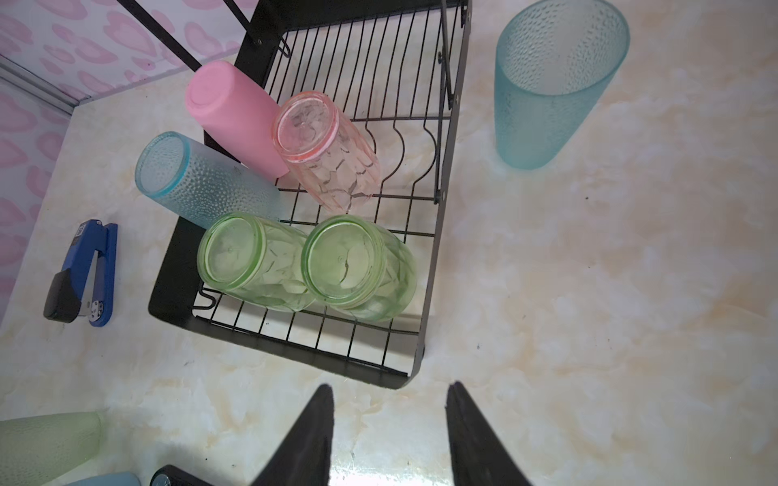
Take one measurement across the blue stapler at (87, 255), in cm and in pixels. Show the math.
True size ≈ 14.2 cm
Opposite edges: (76, 317), (94, 219)
Apparent size = √((94 - 76)² + (317 - 219)²) = 100 px
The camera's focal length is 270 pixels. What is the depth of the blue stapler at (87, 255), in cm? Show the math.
Depth = focal length × true size / apparent size = 270 × 14.2 / 100 = 38.3 cm
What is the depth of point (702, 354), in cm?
21.0
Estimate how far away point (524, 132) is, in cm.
21.8
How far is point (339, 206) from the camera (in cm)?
29.4
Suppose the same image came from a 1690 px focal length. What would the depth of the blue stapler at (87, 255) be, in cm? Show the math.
Depth = focal length × true size / apparent size = 1690 × 14.2 / 100 = 240.0 cm
